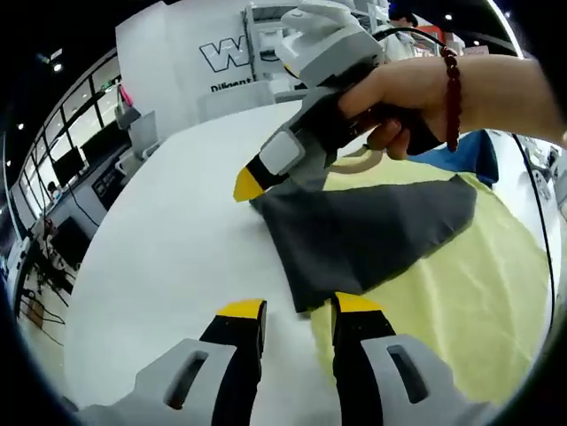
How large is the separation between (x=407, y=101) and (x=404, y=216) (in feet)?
0.409

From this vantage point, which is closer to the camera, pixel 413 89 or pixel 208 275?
pixel 413 89

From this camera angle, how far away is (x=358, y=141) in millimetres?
341

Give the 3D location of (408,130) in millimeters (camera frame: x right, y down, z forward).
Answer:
(87, -60, 105)

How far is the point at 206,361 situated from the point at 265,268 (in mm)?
113

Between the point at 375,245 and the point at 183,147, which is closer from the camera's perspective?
the point at 375,245

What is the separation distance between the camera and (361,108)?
0.327 feet

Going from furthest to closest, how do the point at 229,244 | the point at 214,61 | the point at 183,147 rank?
the point at 214,61, the point at 183,147, the point at 229,244

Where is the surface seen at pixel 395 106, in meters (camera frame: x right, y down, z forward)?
(0.076, -0.075, 0.100)

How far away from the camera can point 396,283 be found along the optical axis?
0.126 meters

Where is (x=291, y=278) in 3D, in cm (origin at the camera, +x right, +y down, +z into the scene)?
(0.3, 5.0, 14.0)

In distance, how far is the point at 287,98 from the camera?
5.652 ft

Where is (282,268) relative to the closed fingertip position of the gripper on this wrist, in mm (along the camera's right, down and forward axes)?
(-2, -3, 33)

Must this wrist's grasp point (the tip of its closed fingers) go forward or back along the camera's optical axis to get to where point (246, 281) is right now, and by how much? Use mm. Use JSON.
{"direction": "forward", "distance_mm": 27}

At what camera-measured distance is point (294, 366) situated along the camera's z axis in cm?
9.4

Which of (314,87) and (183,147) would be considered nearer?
(314,87)

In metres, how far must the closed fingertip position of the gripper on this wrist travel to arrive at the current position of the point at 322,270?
0.034

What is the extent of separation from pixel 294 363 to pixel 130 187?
1.722ft

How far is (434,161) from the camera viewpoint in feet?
0.851

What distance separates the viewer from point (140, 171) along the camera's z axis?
0.445 meters

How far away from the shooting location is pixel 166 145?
62.0 centimetres

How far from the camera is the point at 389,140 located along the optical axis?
0.375 feet

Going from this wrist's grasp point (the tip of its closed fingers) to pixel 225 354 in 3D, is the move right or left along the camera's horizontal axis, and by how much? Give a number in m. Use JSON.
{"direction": "left", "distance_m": 0.021}

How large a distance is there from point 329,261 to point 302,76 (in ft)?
0.459

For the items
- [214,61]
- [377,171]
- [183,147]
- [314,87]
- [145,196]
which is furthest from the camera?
[214,61]

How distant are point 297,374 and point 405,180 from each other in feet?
0.836

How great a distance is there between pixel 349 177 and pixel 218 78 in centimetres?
252.2
